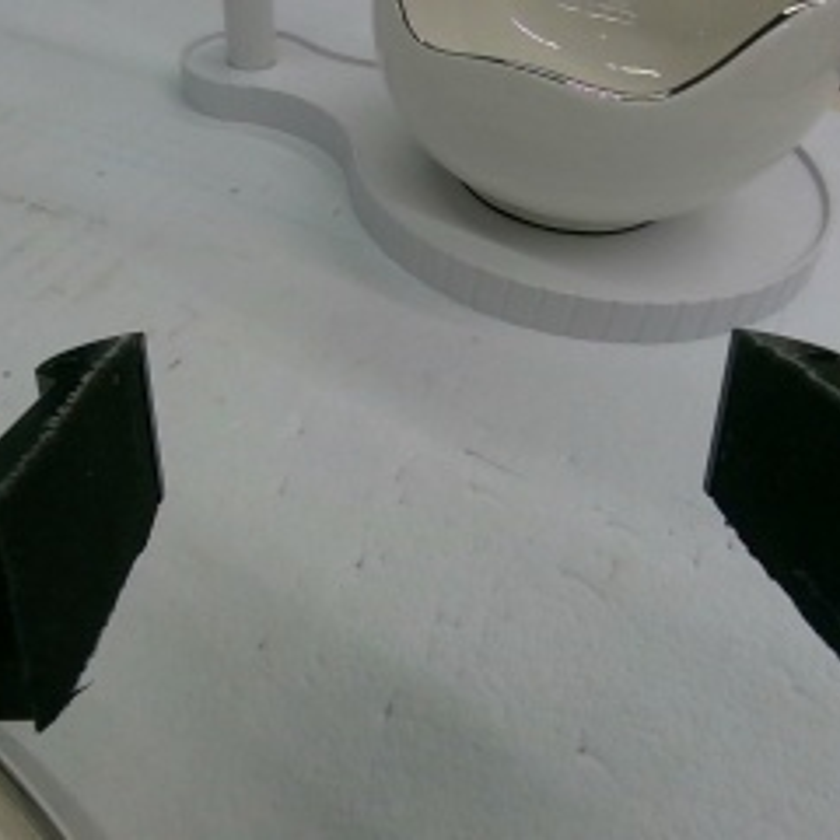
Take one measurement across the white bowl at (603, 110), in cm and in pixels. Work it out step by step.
Physical size ≈ 10.9 cm
Edges: (404, 115), (820, 115)
Apparent size = 820 - 404 = 416 px
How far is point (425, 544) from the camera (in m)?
0.17
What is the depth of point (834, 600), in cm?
8.2
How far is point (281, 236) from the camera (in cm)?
24.7
